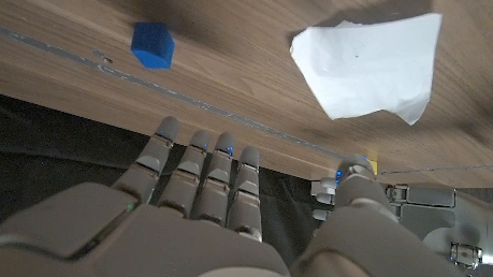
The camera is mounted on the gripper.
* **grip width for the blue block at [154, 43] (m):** 0.036
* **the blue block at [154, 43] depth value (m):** 0.198
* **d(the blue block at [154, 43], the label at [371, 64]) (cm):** 18.4
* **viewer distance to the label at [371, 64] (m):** 0.204
